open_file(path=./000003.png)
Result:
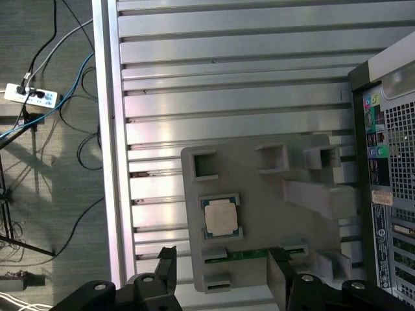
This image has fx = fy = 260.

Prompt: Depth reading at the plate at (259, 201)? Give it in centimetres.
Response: Seen from the camera, the plate at (259, 201) lies at a depth of 36.7 cm.

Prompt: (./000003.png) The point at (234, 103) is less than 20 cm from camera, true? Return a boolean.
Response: false

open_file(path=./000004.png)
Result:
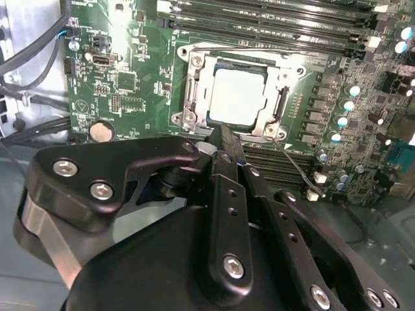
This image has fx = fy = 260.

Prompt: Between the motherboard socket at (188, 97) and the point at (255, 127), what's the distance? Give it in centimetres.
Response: The segment joining the motherboard socket at (188, 97) and the point at (255, 127) has a length of 6.3 cm.

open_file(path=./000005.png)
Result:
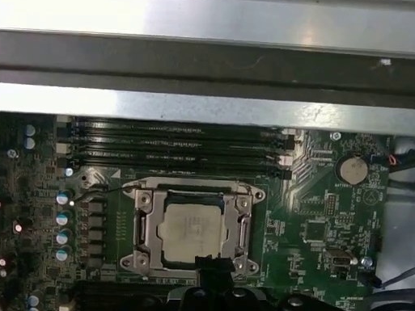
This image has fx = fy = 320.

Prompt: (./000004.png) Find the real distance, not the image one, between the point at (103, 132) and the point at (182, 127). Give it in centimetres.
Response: Measured point to point, the point at (103, 132) and the point at (182, 127) are 7.3 cm apart.

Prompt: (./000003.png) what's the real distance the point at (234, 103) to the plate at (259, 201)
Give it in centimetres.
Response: The vector from the point at (234, 103) to the plate at (259, 201) has a length of 14.6 cm.

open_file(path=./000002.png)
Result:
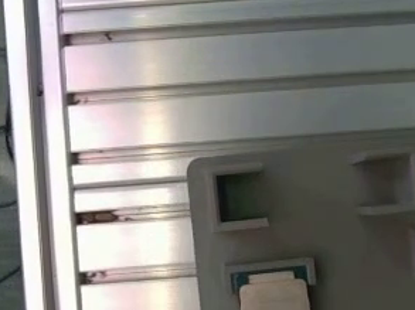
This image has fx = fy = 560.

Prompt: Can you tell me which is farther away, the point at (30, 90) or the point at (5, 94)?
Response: As for the point at (30, 90) and the point at (5, 94), the farther away is the point at (5, 94).

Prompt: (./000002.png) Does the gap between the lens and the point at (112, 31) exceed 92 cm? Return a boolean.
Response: false

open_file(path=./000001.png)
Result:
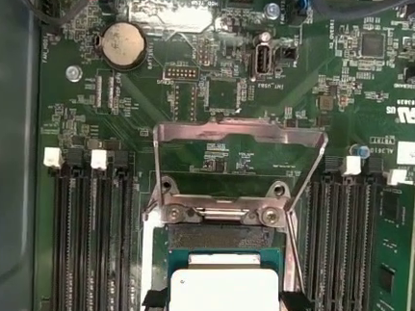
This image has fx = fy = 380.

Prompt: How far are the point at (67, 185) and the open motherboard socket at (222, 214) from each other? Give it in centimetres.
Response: The segment joining the point at (67, 185) and the open motherboard socket at (222, 214) has a length of 7.6 cm.

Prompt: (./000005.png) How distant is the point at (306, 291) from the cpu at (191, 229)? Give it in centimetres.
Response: The real-world distance between the cpu at (191, 229) and the point at (306, 291) is approximately 10.6 cm.

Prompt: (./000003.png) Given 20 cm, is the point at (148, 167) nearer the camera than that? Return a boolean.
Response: false

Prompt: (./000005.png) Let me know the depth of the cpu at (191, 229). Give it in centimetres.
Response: Looking through the camera, the cpu at (191, 229) is about 23.1 cm away.

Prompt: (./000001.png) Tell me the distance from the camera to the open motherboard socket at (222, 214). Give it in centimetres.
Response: The camera sees the open motherboard socket at (222, 214) at a depth of 18.4 cm.

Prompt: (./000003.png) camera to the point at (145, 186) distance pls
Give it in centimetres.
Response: The point at (145, 186) is at a depth of 37.0 cm.

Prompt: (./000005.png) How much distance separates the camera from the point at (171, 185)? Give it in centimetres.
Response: The range from the camera to the point at (171, 185) is 23.1 cm.

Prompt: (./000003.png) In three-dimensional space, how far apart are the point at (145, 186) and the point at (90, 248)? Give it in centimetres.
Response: The point at (145, 186) and the point at (90, 248) are 100.8 cm apart.

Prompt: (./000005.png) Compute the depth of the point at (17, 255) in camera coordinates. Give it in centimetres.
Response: The point at (17, 255) appears at a camera distance of 23.1 cm.

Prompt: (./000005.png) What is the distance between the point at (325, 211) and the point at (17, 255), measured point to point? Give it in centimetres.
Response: The 3D distance between the point at (325, 211) and the point at (17, 255) comes to 23.3 cm.

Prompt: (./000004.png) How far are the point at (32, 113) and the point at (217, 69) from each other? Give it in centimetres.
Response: The 3D distance between the point at (32, 113) and the point at (217, 69) comes to 18.9 cm.

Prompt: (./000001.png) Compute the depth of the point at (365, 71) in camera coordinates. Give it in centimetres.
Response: The point at (365, 71) is at a depth of 19.4 cm.

